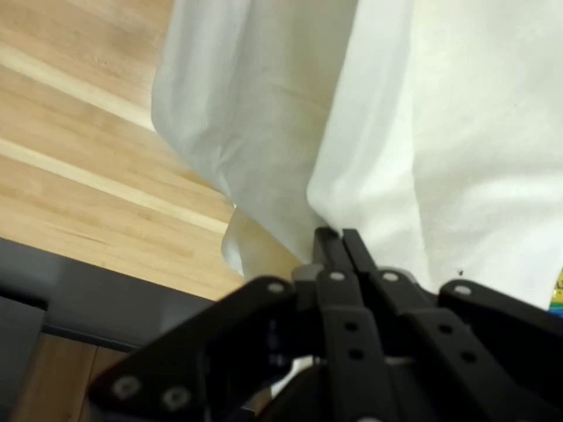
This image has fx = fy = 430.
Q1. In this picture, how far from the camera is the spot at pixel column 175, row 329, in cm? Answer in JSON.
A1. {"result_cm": 9.9}

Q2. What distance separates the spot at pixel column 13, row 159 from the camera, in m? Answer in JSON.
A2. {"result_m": 0.554}

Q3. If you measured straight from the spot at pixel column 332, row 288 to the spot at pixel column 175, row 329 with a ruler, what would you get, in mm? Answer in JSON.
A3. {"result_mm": 45}

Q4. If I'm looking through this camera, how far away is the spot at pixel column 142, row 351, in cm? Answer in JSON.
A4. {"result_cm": 9.1}

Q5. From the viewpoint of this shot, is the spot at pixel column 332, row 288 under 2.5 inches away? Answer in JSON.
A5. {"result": false}

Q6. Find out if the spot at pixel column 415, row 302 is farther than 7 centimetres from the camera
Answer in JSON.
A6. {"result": true}

